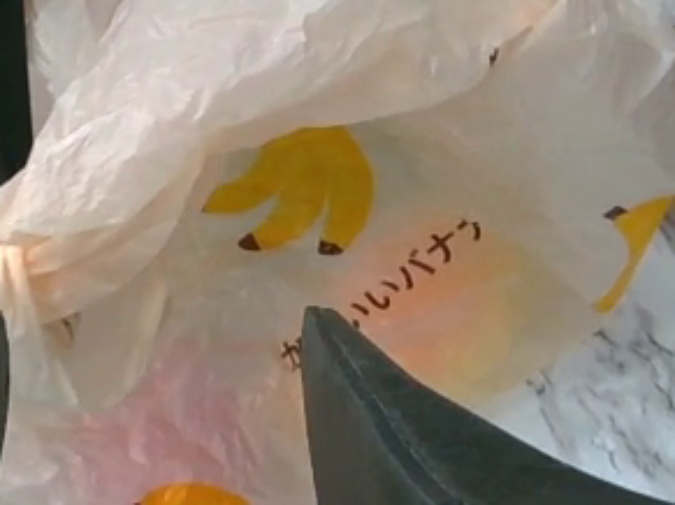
what depth is pixel (x=8, y=469) at
(A) 10 inches (B) 18 inches
Answer: (A)
If you stretched a string from pixel (x=8, y=469) straight to pixel (x=140, y=22), how long would it be?
(A) 6 inches (B) 9 inches
Answer: (A)
Is pixel (x=441, y=116) or is pixel (x=205, y=149) the farther one from the camera?
(A) pixel (x=205, y=149) (B) pixel (x=441, y=116)
Answer: (B)
the camera and pixel (x=133, y=482) less than 25 inches apart?
(A) No (B) Yes
Answer: (B)
What distance is pixel (x=33, y=98) from the camera at?
(A) 4 inches (B) 7 inches
Answer: (B)
Work out how far pixel (x=140, y=22) is from the camera's viewpoint.
(A) 4 inches (B) 6 inches
Answer: (B)
Pixel (x=655, y=413) — depth?
(A) 40 inches (B) 23 inches (C) 7 inches (D) 13 inches
Answer: (D)
